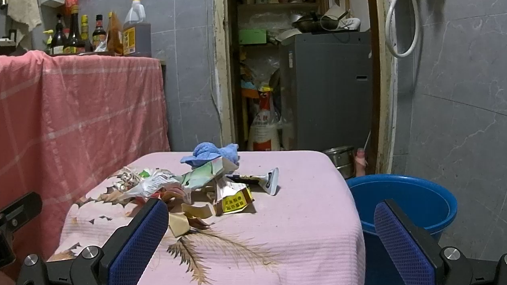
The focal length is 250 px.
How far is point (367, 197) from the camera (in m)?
0.559
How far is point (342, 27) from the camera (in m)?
1.547
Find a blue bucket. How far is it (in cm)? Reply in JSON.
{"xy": [430, 205], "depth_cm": 45.7}
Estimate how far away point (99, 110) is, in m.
0.459
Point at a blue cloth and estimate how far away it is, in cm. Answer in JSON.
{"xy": [205, 151], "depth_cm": 43.5}
